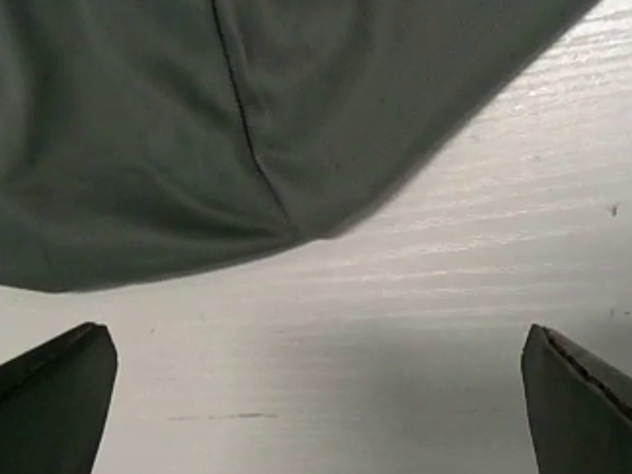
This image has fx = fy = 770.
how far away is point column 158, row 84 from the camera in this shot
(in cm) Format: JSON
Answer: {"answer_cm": 22.7}
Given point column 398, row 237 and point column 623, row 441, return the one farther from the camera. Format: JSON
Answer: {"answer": "point column 398, row 237"}
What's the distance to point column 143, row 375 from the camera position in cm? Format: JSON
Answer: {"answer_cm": 24.8}
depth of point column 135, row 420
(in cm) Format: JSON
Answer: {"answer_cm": 25.1}
